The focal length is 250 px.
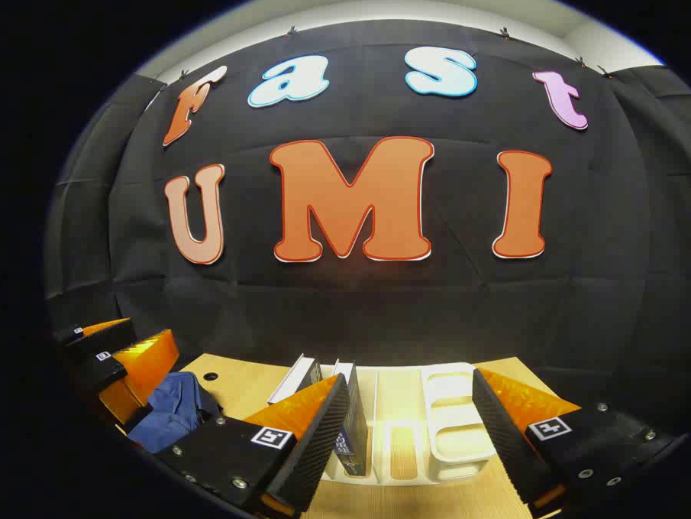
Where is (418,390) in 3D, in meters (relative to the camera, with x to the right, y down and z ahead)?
(0.127, 0.286, 0.399)

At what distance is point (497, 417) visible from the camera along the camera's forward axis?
0.252 feet

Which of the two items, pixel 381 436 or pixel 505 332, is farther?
pixel 505 332

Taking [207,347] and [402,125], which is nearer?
[402,125]

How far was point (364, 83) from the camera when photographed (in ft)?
1.47

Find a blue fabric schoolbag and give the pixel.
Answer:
(173, 414)

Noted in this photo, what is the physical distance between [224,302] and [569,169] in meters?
1.04

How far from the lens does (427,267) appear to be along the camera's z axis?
1.710 ft

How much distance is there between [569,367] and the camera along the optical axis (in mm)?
482

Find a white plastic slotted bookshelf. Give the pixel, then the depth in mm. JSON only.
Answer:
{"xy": [456, 426], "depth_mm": 261}

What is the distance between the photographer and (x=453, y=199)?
473mm

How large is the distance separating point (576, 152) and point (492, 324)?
60.8 centimetres

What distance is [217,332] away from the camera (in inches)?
27.06

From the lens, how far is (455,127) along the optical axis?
0.44 meters

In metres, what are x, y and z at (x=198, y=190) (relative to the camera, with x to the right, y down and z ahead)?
(-0.414, -0.209, 0.565)

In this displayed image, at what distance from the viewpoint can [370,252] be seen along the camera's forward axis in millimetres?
527

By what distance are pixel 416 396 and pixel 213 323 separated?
0.63 metres

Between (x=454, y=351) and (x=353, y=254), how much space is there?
0.40 metres
